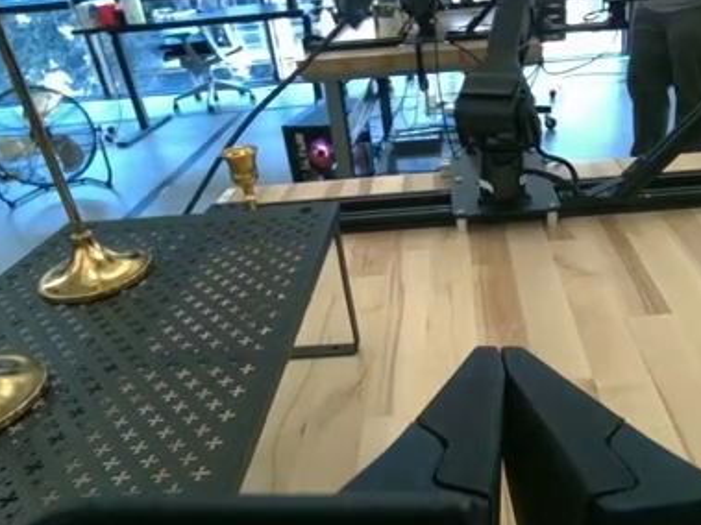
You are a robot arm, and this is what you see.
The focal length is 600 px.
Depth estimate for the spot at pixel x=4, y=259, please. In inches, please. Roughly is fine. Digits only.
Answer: 121
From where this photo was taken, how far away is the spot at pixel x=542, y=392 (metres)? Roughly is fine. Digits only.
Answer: 0.08
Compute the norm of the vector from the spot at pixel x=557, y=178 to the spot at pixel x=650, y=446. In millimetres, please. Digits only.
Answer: 737
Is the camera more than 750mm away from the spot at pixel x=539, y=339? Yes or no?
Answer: no
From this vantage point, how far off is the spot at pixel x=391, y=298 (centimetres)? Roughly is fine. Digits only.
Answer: 63
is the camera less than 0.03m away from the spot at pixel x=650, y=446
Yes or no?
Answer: no
